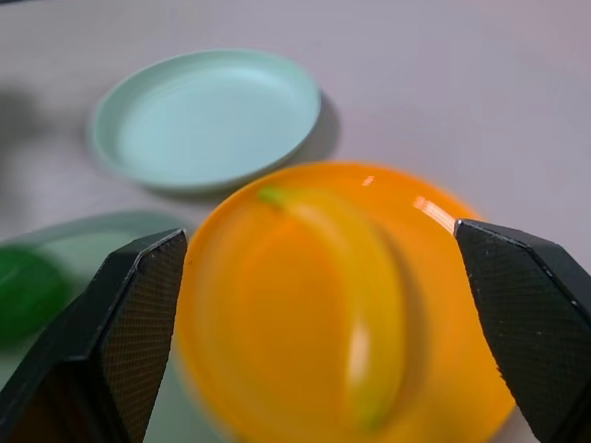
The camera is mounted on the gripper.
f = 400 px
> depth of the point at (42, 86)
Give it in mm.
414 mm
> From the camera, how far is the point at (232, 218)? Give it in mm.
259 mm
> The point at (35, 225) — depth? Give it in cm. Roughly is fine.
29 cm
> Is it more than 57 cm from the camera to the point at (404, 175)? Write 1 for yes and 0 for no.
0
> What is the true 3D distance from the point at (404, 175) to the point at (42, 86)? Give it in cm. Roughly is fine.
39 cm
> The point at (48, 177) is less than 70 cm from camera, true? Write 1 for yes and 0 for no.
1
